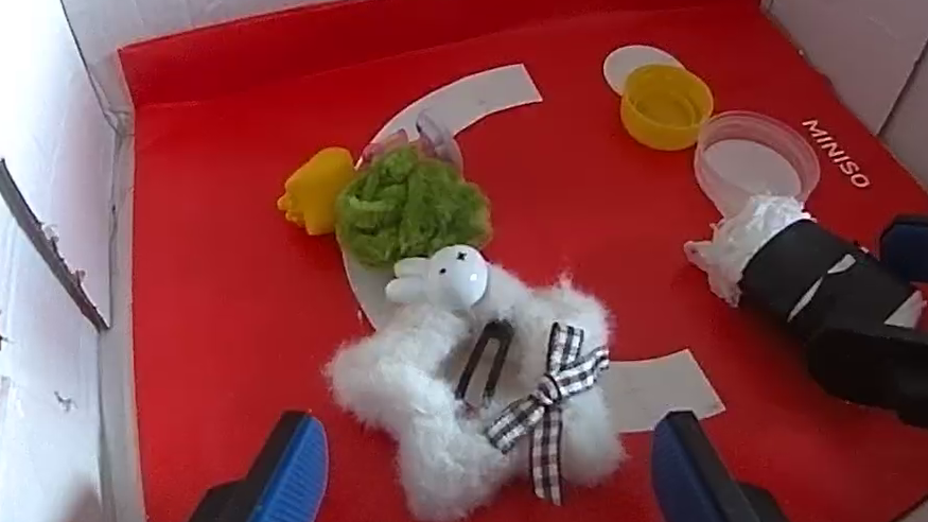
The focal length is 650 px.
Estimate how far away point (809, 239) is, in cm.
15.4
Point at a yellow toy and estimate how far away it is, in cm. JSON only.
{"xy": [312, 189], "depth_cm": 16.3}
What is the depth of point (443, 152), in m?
0.176
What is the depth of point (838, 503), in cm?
12.8
